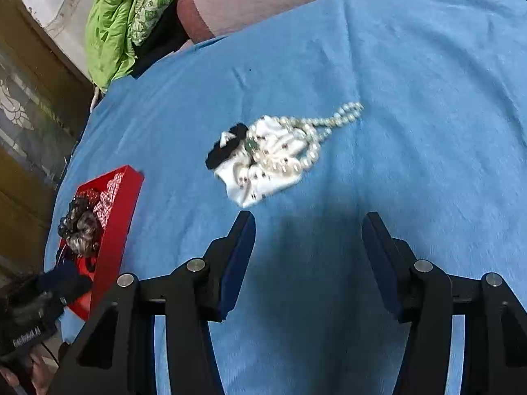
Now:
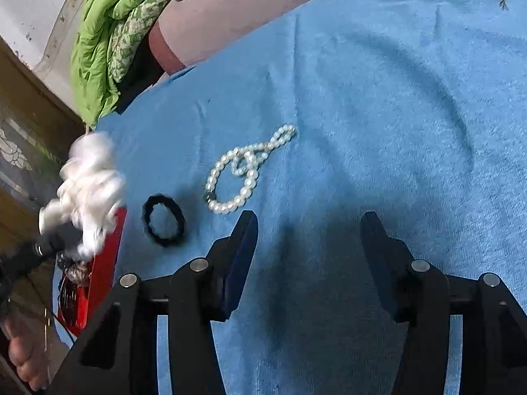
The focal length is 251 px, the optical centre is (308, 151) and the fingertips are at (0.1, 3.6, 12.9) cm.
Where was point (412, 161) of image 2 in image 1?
[478, 150]
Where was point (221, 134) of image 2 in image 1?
[268, 106]
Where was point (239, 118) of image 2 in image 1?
[290, 91]
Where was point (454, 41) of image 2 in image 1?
[505, 49]
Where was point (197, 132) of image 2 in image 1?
[238, 100]
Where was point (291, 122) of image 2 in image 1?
[355, 100]
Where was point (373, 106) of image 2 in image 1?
[437, 96]
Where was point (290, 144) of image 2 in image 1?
[356, 121]
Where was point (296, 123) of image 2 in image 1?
[360, 101]
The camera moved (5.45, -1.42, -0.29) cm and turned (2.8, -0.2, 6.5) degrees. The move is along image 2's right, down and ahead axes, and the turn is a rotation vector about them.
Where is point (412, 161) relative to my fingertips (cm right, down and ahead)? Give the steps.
In image 1: (478, 150)
Lens distortion: too large to triangulate
Depth ≈ 15.2 cm
Right of the camera ≈ 6.8 cm
Down from the camera ≈ 0.7 cm
From the fingertips = (right, down, depth) - fingertips = (6.8, 0.7, 15.2) - (0.1, 3.6, 12.9) = (6.7, -2.9, 2.3) cm
Would the fingertips close on that exact spot? no
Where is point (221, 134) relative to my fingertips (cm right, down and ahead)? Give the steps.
In image 1: (268, 106)
Lens distortion: too large to triangulate
Depth ≈ 28.4 cm
Right of the camera ≈ -10.3 cm
Down from the camera ≈ -1.9 cm
From the fingertips = (right, down, depth) - fingertips = (-10.3, -1.9, 28.4) - (0.1, 3.6, 12.9) = (-10.4, -5.5, 15.5) cm
Would the fingertips close on that exact spot? no
